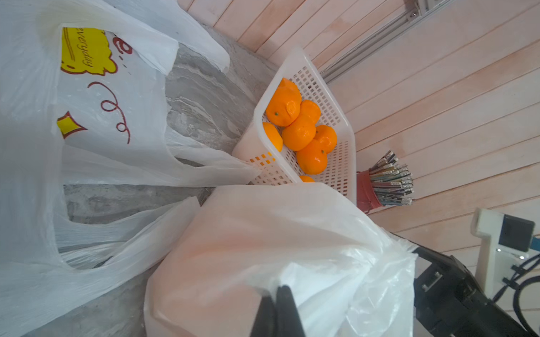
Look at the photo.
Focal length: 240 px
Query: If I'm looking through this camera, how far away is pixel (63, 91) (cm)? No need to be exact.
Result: About 22cm
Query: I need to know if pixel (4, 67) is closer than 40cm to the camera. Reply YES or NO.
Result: YES
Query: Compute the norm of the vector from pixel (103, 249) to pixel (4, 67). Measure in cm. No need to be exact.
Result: About 16cm
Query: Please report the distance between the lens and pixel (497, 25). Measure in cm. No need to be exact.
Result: About 54cm
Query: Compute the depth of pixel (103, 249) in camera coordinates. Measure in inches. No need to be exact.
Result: About 9in
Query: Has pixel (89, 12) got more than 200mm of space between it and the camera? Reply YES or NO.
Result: YES
